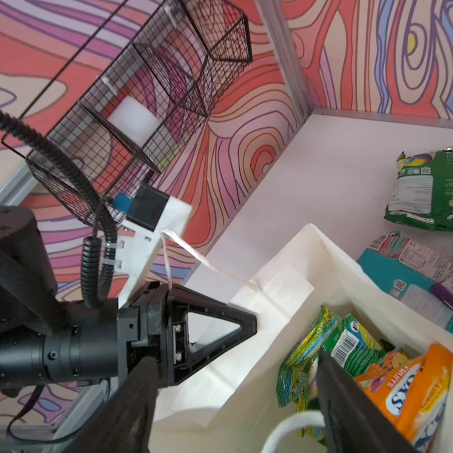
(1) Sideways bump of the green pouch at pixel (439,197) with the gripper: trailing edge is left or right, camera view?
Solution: left
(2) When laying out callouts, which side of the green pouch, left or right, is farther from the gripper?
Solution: right
